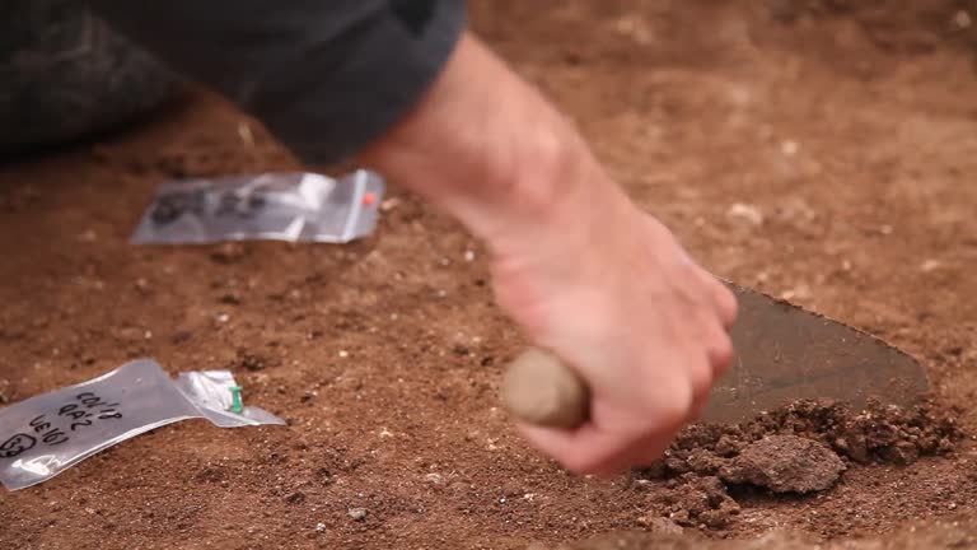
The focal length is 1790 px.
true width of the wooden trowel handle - 1.2 inches
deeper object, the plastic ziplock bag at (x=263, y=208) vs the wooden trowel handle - the plastic ziplock bag
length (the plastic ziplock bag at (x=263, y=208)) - 5.3 inches
